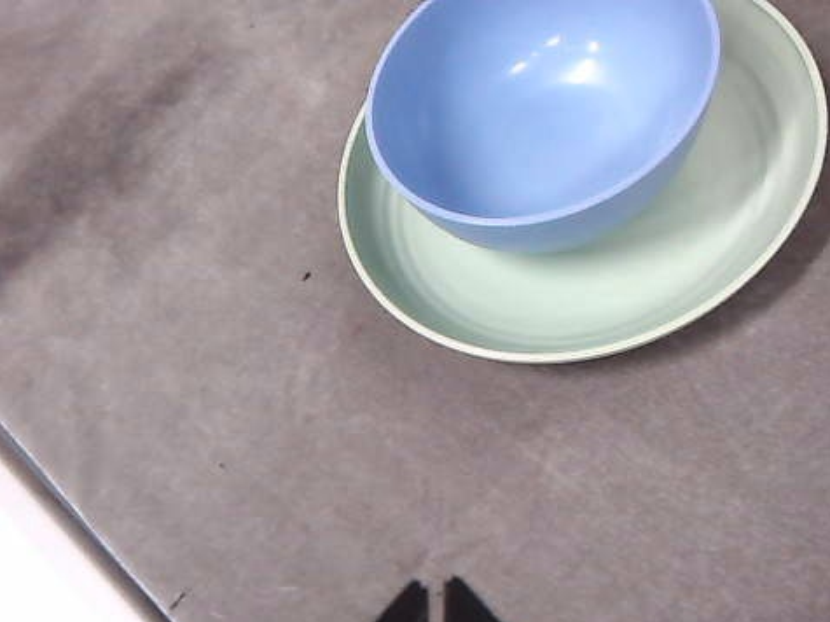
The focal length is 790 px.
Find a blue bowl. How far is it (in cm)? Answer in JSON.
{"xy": [532, 121], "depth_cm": 35.5}
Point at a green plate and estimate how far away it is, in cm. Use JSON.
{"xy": [605, 297], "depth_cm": 32.1}
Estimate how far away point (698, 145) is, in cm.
33.0
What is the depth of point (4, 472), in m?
0.386
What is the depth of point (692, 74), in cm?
30.3
